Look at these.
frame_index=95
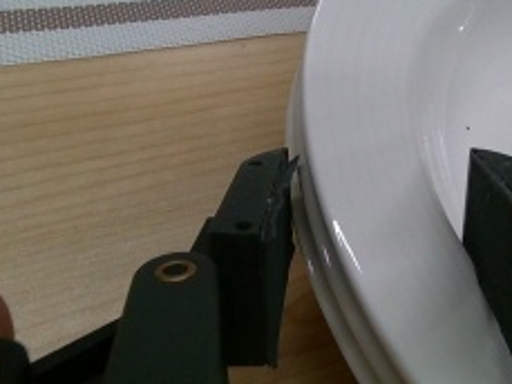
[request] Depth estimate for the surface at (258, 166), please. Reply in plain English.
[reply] Maybe 3.7 inches.
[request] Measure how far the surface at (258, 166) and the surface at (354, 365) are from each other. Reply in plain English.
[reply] My estimate is 1.6 inches.
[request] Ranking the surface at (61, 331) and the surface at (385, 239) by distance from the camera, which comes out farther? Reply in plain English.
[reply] The surface at (61, 331) lies farther out.
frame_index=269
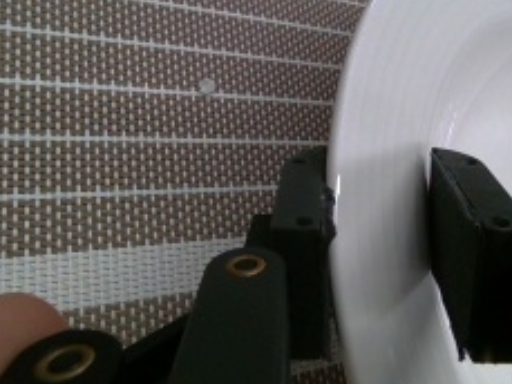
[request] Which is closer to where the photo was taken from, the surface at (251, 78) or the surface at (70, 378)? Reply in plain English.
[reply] The surface at (70, 378) is closer.
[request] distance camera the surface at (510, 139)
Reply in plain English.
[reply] 5.9 inches from the camera.
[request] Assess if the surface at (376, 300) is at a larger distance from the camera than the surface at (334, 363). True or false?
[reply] False.
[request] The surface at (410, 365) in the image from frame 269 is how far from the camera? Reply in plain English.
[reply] Somewhere near 3.1 inches.
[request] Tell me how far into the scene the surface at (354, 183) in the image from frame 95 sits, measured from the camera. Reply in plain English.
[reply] The surface at (354, 183) in the image from frame 95 sits about 3.4 inches away.
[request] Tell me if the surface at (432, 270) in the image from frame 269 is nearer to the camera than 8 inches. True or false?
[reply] True.
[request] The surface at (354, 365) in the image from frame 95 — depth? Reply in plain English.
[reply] 3.3 inches from the camera.
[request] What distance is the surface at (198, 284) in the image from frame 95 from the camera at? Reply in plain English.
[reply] Roughly 2.7 inches.
